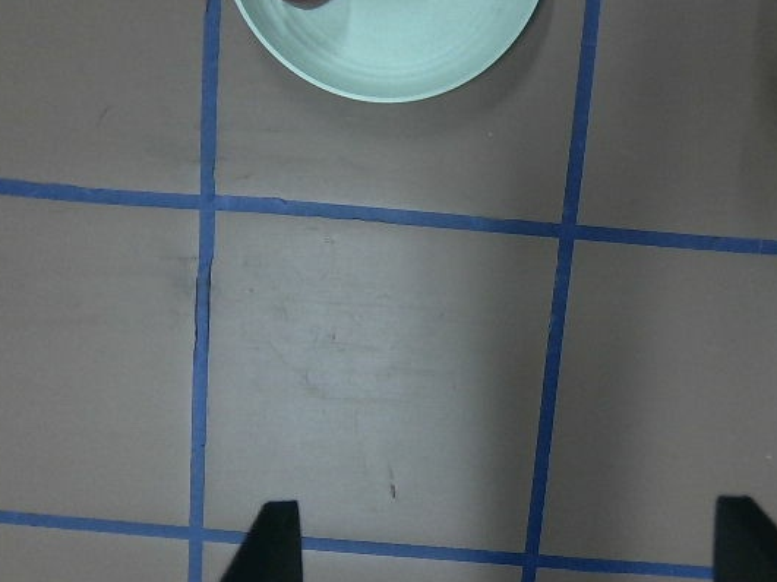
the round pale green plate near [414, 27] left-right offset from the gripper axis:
left by 3.5 cm
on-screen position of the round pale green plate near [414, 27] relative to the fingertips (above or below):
above
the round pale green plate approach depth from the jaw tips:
29.3 cm
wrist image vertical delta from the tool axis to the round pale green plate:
up by 18.4 cm
